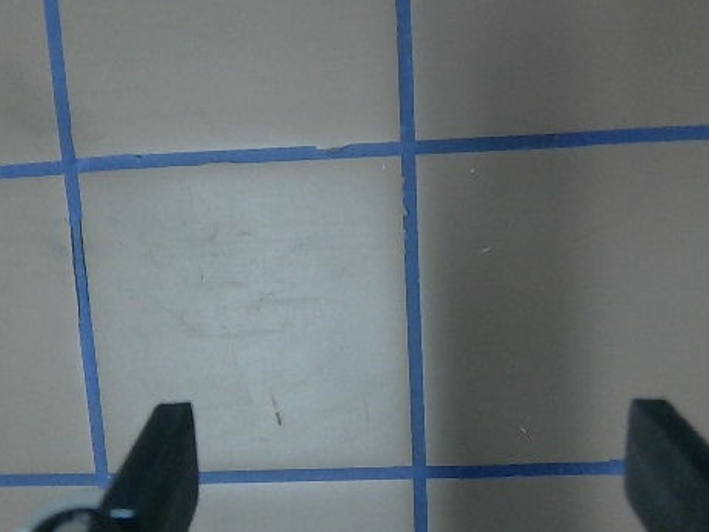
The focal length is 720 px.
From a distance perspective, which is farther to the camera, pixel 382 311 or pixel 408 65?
pixel 382 311

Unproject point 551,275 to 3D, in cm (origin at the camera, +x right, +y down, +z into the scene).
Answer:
(13.7, 0.7, 50.0)

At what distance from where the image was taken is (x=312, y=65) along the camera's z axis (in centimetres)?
48.2

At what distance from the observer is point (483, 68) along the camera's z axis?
1.560ft

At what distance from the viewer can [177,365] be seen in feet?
1.737

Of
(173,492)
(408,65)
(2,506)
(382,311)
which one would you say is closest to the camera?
(173,492)

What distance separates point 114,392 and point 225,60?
25.5cm

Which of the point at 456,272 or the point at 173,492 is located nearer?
the point at 173,492

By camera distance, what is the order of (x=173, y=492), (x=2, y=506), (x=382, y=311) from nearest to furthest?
(x=173, y=492)
(x=382, y=311)
(x=2, y=506)

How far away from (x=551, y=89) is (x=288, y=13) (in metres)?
0.183

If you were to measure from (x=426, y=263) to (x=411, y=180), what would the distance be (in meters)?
0.059

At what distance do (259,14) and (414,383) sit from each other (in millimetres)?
278

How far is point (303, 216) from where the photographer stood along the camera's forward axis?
50.2 centimetres

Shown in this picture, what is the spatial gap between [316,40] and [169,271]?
0.192 m

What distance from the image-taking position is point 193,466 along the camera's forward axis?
0.474 ft

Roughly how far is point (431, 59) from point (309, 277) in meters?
0.172

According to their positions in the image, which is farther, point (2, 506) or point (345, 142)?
point (2, 506)

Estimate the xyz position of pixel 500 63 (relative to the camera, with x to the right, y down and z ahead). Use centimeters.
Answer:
(9.7, -13.5, 47.4)

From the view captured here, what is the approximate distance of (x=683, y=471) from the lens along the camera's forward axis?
119mm

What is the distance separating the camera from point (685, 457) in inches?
4.71

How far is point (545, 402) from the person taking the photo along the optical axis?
1.698 ft

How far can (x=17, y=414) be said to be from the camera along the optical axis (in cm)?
54.4

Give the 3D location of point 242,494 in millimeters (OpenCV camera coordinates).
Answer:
(-84, 171, 546)
